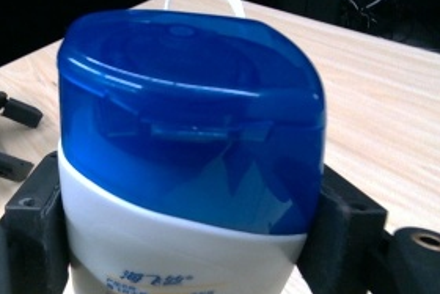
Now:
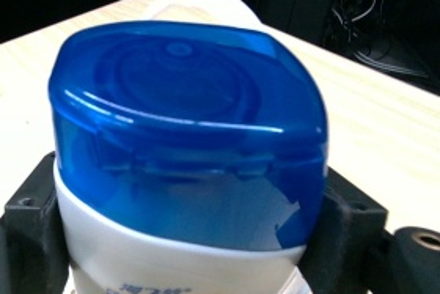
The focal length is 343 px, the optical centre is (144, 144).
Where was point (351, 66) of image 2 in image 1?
[334, 31]
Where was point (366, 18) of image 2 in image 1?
[383, 2]
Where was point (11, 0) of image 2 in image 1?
[55, 13]
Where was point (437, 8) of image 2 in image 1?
out of view
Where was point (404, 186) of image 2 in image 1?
[366, 105]
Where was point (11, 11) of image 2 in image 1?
[55, 22]
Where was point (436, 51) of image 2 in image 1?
out of view
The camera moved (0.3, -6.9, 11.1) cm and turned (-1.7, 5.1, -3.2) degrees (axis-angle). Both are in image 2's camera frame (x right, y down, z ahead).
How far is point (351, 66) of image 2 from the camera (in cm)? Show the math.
In image 1: (334, 31)
Lens distortion: small
Without the rotation = (334, 31) rotated by (1.7, -5.1, 3.2) degrees = (303, 35)
Parallax in x = 303 - 351 = -48 px
Pixels from centre = 303 - 144 = 159 px
Depth = (focal length * move right - pixels from centre * move ahead) / parallax = (343 * 0.3 - 159 * 11.1) / (-48) = (102.9 - 1764.9) / (-48) = -1662 / (-48) = 34.6 cm
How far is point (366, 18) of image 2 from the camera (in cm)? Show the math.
In image 1: (383, 2)
Lens distortion: small
Without the rotation = (383, 2) rotated by (1.7, -5.1, 3.2) degrees = (350, 11)
Parallax in x = 350 - 366 = -16 px
Pixels from centre = 350 - 144 = 206 px
Depth = (focal length * move right - pixels from centre * move ahead) / parallax = (343 * 0.3 - 206 * 11.1) / (-16) = (102.9 - 2286.6) / (-16) = -2183.7 / (-16) = 136.5 cm
